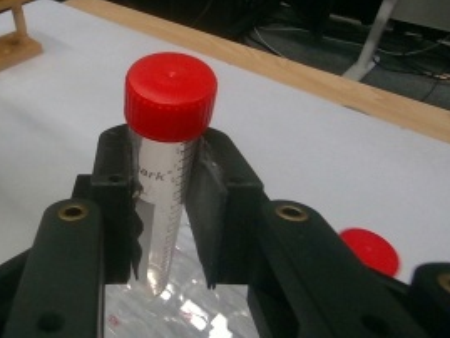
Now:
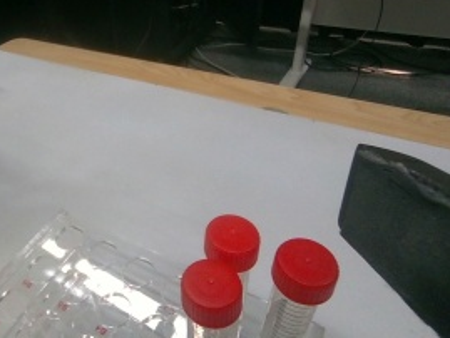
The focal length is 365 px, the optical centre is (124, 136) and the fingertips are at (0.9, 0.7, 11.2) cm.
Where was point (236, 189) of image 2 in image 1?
[313, 189]
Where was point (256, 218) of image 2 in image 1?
[334, 221]
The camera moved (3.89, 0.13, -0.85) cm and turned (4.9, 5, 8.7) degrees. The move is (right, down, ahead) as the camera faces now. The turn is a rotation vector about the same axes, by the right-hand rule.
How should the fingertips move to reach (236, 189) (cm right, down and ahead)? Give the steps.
In image 1: (313, 189)
Lens distortion: small
Corrected for the turn = (313, 189) rotated by (-4.9, -5, -8.7) degrees = (284, 192)
Parallax in x = 284 - 236 = 48 px
Pixels from centre = 284 - 124 = 160 px
Depth = (focal length * move right - pixels from centre * move ahead) / parallax = (365 * 3.89 - 160 * (-0.85)) / 48 = (1419.85 - (-136)) / 48 = 1555.85 / 48 = 32.4 cm
Right of the camera = (x - centre x) * depth / focal length = (236 - 124) * 32.4 / 365 = 9.9 cm
Down from the camera = (y - centre y) * depth / focal length = (189 - 136) * 32.4 / 365 = 4.7 cm
From the fingertips = (right, down, depth) - fingertips = (9.9, 4.7, 32.4) - (0.9, 0.7, 11.2) = (9.0, 4.0, 21.2) cm
Between the fingers? no
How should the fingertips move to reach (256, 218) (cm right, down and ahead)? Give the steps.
In image 1: (334, 221)
Lens distortion: small
Corrected for the turn = (334, 221) rotated by (-4.9, -5, -8.7) degrees = (309, 220)
Parallax in x = 309 - 256 = 53 px
Pixels from centre = 309 - 124 = 185 px
Depth = (focal length * move right - pixels from centre * move ahead) / parallax = (365 * 3.89 - 185 * (-0.85)) / 53 = (1419.85 - (-157.25)) / 53 = 1577.1 / 53 = 29.8 cm
Right of the camera = (x - centre x) * depth / focal length = (256 - 124) * 29.8 / 365 = 10.8 cm
Down from the camera = (y - centre y) * depth / focal length = (218 - 136) * 29.8 / 365 = 6.7 cm
From the fingertips = (right, down, depth) - fingertips = (10.8, 6.7, 29.8) - (0.9, 0.7, 11.2) = (9.9, 6.0, 18.6) cm
Between the fingers? no
